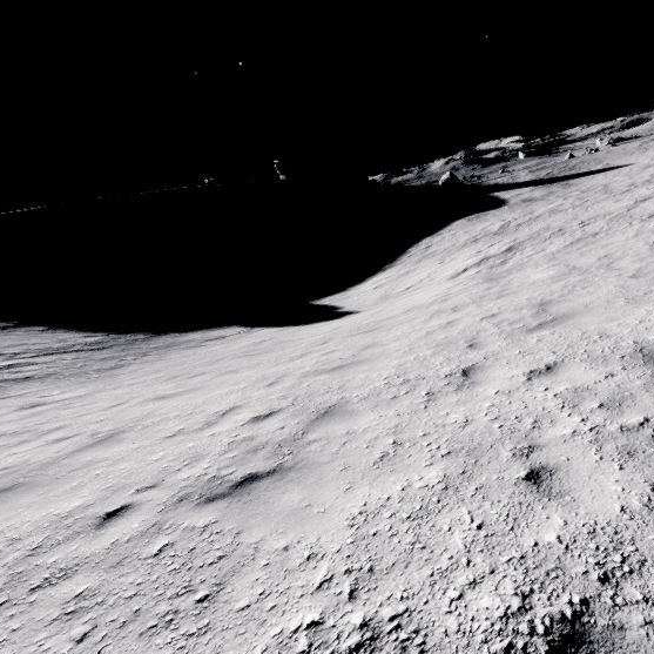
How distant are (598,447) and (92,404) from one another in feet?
35.3

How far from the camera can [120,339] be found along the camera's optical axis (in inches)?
913

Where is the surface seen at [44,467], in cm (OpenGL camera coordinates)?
(-432, -215, -598)

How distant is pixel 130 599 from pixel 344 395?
3864 mm

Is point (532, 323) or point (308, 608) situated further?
point (532, 323)

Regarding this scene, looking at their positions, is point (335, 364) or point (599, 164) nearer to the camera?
point (335, 364)

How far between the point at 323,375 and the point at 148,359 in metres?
12.2

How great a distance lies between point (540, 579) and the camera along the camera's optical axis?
82.8 inches

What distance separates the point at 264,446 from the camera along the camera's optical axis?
16.1ft

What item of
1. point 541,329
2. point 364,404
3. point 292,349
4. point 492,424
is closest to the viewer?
point 492,424

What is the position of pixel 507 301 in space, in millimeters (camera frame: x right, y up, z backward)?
(4879, 698, -9939)

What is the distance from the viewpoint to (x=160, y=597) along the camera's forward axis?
110 inches

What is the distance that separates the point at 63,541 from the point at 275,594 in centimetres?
253

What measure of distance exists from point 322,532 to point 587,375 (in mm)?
3517

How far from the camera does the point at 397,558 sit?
256 centimetres

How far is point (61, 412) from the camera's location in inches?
378

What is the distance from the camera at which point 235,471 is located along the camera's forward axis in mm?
4432

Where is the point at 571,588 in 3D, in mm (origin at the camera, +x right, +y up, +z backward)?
(1305, -1395, -2008)

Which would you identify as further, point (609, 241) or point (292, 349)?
point (609, 241)

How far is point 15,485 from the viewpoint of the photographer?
18.1ft

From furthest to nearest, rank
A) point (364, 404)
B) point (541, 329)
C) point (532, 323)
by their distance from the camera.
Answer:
point (532, 323)
point (541, 329)
point (364, 404)

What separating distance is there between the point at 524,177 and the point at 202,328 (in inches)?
2407

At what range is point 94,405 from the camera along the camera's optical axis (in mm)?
9704
